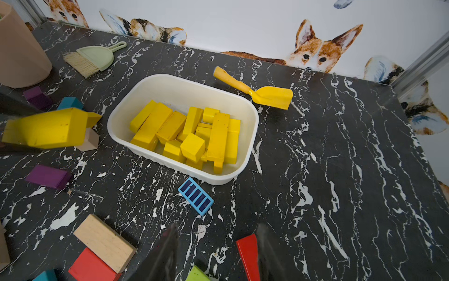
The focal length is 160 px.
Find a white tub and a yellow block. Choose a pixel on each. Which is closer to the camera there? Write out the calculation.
White tub: at (180, 93), depth ≈ 34.4 cm
Yellow block: at (172, 127), depth ≈ 28.8 cm
Depths: 28.8 < 34.4
Answer: yellow block
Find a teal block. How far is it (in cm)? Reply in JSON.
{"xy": [70, 101], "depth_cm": 33.0}
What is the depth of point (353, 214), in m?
0.268
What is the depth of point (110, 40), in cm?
48.9
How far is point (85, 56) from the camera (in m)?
0.431
